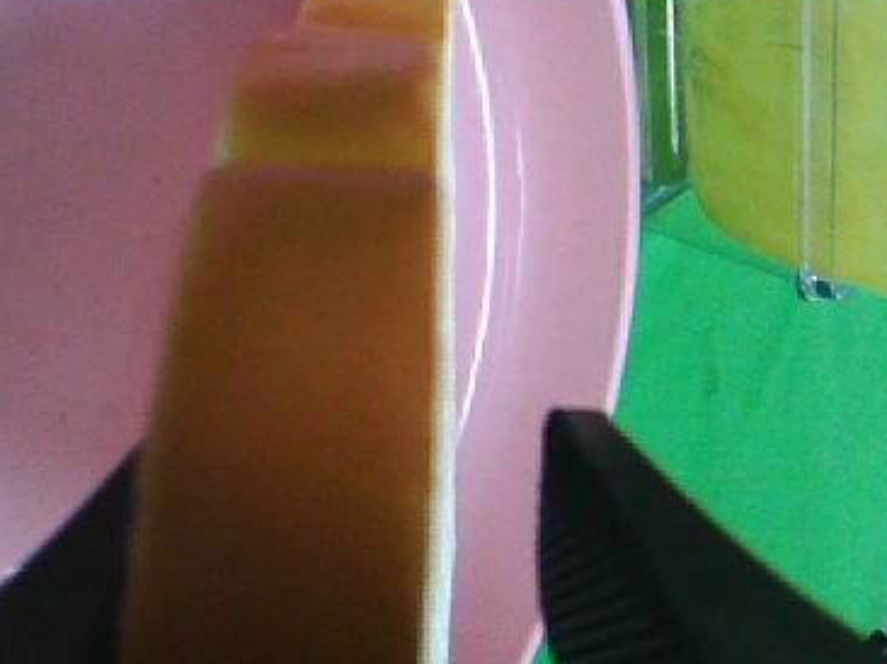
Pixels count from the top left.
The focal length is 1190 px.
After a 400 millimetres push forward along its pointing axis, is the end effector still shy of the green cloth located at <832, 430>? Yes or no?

No.

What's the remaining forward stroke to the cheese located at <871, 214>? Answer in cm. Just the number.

10.9

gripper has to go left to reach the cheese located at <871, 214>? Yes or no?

No.

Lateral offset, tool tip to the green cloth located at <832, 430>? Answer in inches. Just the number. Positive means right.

6.0

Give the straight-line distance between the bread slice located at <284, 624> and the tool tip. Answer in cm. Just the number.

5.2

